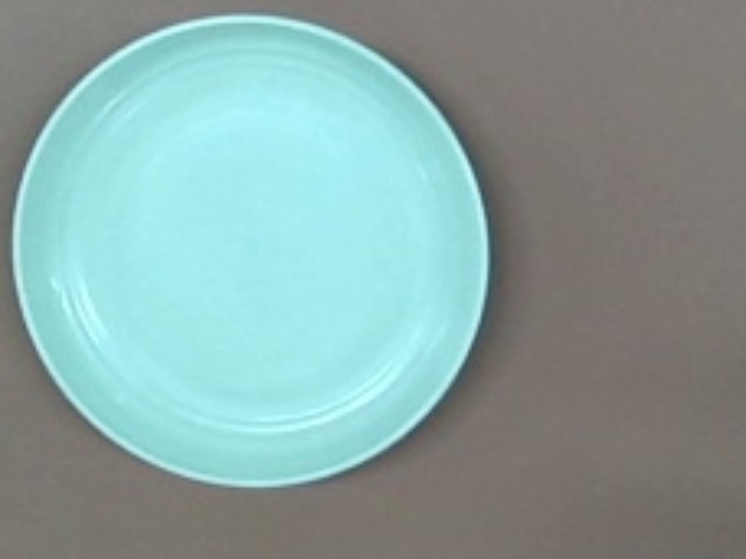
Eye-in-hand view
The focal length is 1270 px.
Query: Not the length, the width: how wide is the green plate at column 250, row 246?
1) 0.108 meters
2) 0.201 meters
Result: 2
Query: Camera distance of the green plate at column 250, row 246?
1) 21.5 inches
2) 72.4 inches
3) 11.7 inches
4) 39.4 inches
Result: 1
